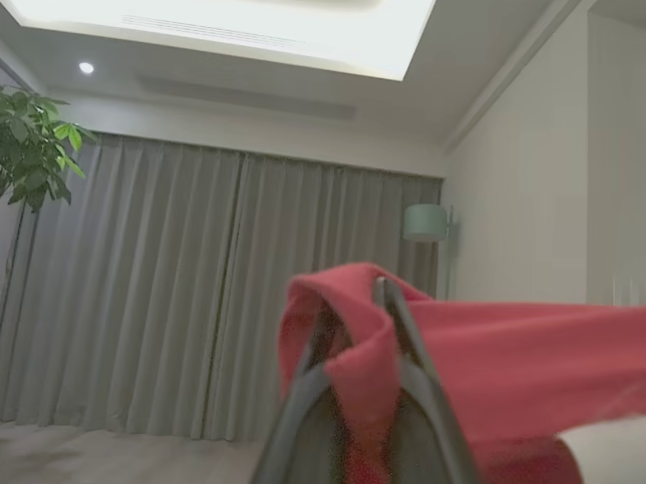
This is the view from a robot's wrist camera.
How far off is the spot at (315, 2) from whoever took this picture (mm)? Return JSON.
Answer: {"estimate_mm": 2633}
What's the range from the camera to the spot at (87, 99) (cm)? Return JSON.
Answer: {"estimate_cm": 358.8}
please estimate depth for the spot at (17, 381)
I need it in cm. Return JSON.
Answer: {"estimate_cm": 328.6}
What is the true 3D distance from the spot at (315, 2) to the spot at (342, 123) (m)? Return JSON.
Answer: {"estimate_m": 1.097}
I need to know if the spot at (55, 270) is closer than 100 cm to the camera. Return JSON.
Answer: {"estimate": false}
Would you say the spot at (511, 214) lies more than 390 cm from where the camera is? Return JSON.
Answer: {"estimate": false}
